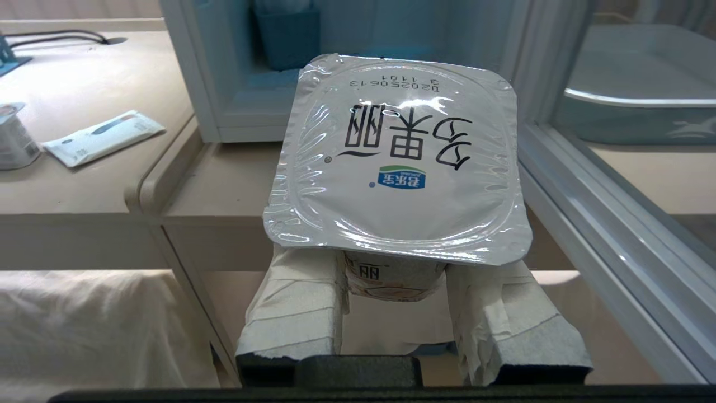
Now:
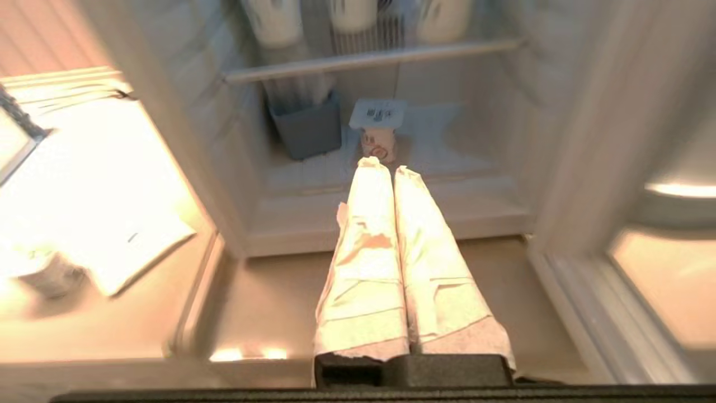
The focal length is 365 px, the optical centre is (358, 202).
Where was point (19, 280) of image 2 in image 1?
out of view
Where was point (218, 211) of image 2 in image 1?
[195, 74]
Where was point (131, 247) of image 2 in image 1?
[98, 136]
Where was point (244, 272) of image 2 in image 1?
[215, 157]
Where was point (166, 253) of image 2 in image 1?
[134, 141]
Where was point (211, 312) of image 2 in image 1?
[174, 180]
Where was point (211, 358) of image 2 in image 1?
[169, 214]
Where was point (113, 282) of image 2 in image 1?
[75, 157]
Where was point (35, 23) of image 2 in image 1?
out of view
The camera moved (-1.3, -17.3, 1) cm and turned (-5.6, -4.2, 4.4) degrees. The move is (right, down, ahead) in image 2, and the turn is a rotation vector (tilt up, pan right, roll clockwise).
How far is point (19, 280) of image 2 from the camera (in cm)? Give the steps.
In image 1: out of view, so can't triangulate
Depth ≈ 41.8 cm
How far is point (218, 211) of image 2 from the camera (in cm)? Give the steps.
In image 1: (195, 74)
Lens distortion: small
Corrected for the turn = (195, 74) rotated by (5.6, 4.2, -4.4) degrees = (210, 49)
Parallax in y = 49 − 211 = -162 px
Pixels from centre = 49 − 202 = -153 px
Depth = (focal length × move down − pixels from centre × move ahead) ÷ parallax = (365 × (-17.3) − (-153) × 1) ÷ (-162) = (-6314.5 − (-153)) ÷ (-162) = -6161.5 ÷ (-162) = 38.0 cm
